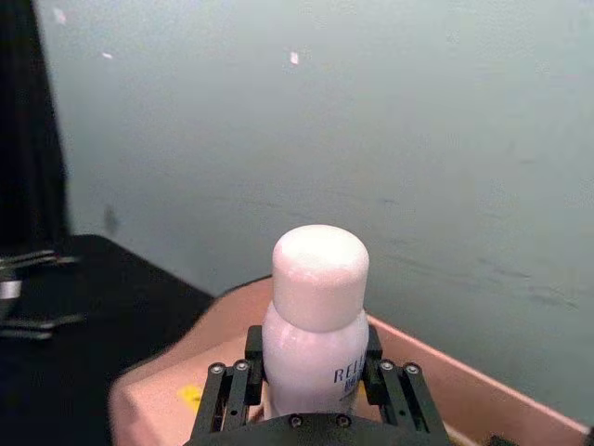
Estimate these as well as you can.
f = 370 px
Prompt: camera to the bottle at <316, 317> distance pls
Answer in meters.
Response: 0.121

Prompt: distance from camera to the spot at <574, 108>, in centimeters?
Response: 27.3

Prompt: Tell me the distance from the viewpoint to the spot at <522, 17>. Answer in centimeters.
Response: 28.1

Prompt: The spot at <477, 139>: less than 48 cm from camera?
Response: Yes

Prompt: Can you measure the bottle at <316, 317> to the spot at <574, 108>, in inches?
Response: 11.0

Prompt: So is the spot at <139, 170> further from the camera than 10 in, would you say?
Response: Yes

